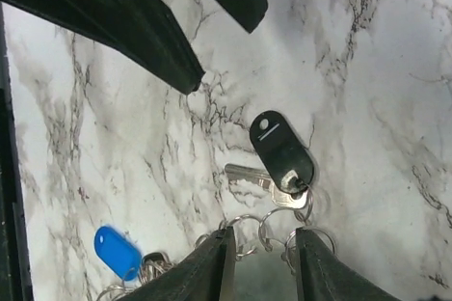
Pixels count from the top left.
### Knock the silver key at (235,172) into the blue tag at (122,258): which way does the blue tag at (122,258) go on camera, right or left?
Left

### To set a cup down right next to the blue tag at (122,258), which side of the image should it go on, left or right?
Left

### If this photo were rotated 180 degrees, which would then sit nearer the top edge, the blue tag at (122,258) or the black tag at (287,161)?
The blue tag

